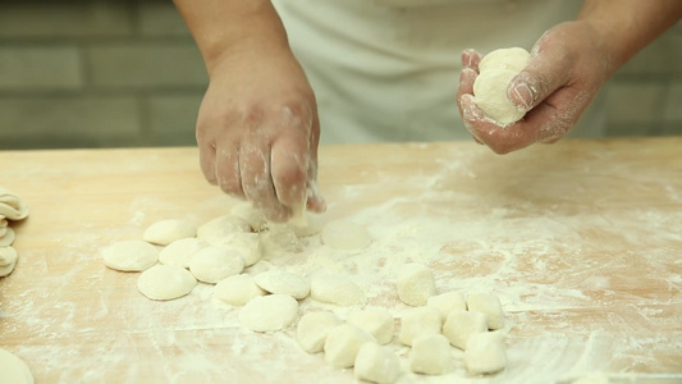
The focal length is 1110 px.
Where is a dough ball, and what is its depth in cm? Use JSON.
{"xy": [269, 312], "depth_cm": 75.0}
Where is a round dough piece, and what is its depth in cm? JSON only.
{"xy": [165, 282], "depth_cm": 78.4}
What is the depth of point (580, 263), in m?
0.821
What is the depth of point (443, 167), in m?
0.982
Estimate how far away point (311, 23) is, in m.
1.039
